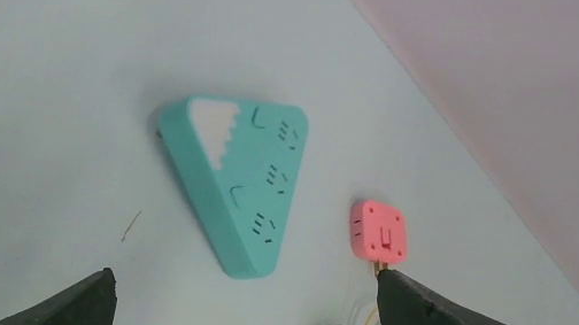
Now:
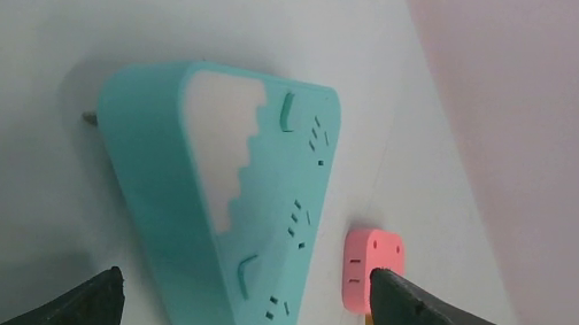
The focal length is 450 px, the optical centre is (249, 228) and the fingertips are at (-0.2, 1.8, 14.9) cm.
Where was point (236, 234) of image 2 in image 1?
[226, 173]
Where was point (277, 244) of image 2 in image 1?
[257, 184]
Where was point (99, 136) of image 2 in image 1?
[168, 142]
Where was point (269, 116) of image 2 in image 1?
[243, 119]
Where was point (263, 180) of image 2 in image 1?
[243, 150]
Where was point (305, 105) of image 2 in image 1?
[272, 114]
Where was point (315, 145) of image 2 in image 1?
[284, 137]
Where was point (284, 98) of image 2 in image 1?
[253, 110]
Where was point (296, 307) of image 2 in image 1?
[282, 226]
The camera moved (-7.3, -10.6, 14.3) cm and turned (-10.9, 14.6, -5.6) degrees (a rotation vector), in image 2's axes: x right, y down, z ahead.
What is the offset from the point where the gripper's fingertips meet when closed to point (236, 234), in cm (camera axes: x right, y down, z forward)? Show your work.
In image 1: (226, 173)
Lens distortion: small
Without the rotation = (226, 173) rotated by (10.9, -14.6, 5.6) degrees = (114, 70)
Shift in y = 70 - 234 = -164 px
Pixels from centre = 70 - 228 = -158 px
Depth = (focal length * move down - pixels from centre * move ahead) / shift = (450 * (-10.6) - (-158) * 14.3) / (-164) = (-4770 - (-2259.4)) / (-164) = -2510.6 / (-164) = 15.3 cm
Right of the camera = (x - centre x) * depth / focal length = (236 - 249) * 15.3 / 450 = -0.4 cm
Down from the camera = (y - centre y) * depth / focal length = (234 - 228) * 15.3 / 450 = 0.2 cm
Offset = (right, down, depth) - fingertips = (-0.4, 0.2, 15.3) - (-0.2, 1.8, 14.9) = (-0.2, -1.6, 0.4) cm
Between the fingers? maybe
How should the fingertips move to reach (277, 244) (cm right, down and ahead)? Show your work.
In image 1: (257, 184)
Lens distortion: small
Without the rotation = (257, 184) rotated by (10.9, -14.6, 5.6) degrees = (147, 87)
Shift in y = 87 - 244 = -157 px
Pixels from centre = 87 - 228 = -141 px
Depth = (focal length * move down - pixels from centre * move ahead) / shift = (450 * (-10.6) - (-141) * 14.3) / (-157) = (-4770 - (-2016.3)) / (-157) = -2753.7 / (-157) = 17.5 cm
Right of the camera = (x - centre x) * depth / focal length = (277 - 249) * 17.5 / 450 = 1.1 cm
Down from the camera = (y - centre y) * depth / focal length = (244 - 228) * 17.5 / 450 = 0.6 cm
Offset = (right, down, depth) - fingertips = (1.1, 0.6, 17.5) - (-0.2, 1.8, 14.9) = (1.3, -1.2, 2.6) cm
Between the fingers? no
